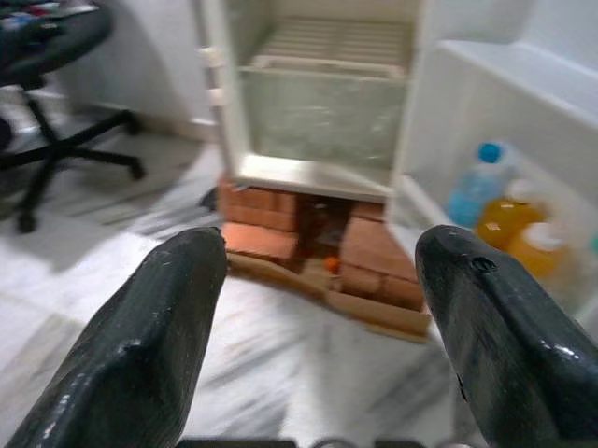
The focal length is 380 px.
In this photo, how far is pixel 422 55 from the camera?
47.6 cm

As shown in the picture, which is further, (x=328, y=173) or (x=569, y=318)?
(x=328, y=173)

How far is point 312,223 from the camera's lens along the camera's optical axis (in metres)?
1.064

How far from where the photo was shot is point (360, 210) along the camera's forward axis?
86.8 cm

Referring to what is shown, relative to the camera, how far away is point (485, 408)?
0.071 m

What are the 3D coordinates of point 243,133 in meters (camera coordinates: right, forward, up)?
(-0.138, 0.900, 0.212)

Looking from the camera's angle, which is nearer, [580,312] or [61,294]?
[580,312]

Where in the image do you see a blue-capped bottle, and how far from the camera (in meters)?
(473,191), 0.507 meters

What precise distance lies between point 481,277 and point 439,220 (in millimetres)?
511

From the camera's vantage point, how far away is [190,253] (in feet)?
0.255

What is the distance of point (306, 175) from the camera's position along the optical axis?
87.6cm

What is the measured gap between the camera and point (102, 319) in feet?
0.205

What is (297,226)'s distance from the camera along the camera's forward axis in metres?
1.001

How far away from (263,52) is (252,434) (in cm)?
76.2

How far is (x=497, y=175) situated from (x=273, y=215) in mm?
590

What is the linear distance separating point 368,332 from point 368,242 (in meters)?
0.221

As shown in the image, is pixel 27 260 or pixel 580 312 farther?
pixel 27 260

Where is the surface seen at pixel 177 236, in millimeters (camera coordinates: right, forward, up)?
(-28, 87, -3)
